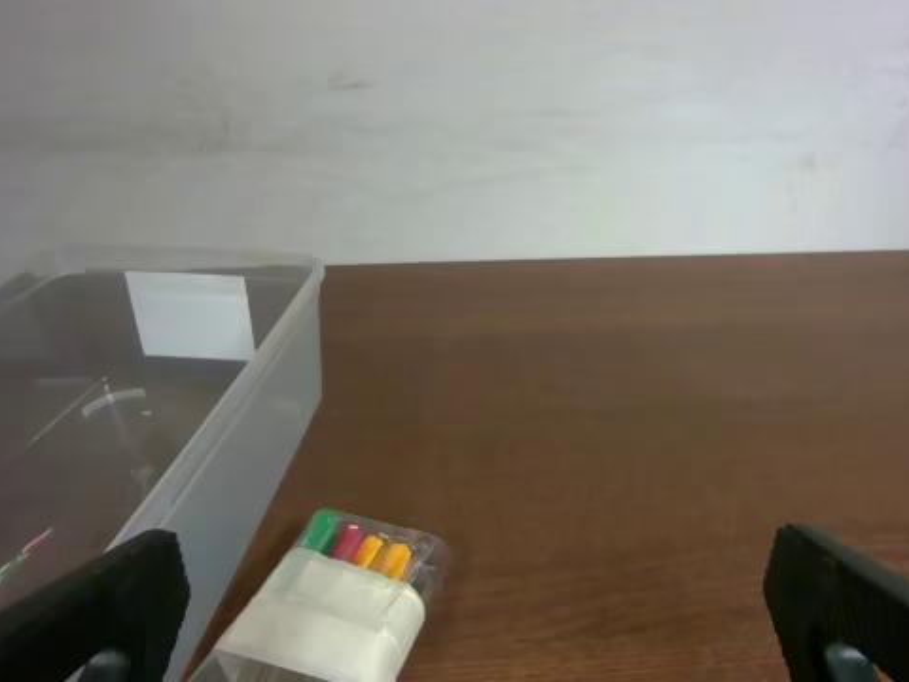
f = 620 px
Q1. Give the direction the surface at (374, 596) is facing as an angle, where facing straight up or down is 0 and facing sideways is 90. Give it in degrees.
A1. 13

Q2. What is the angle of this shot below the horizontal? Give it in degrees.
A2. 30

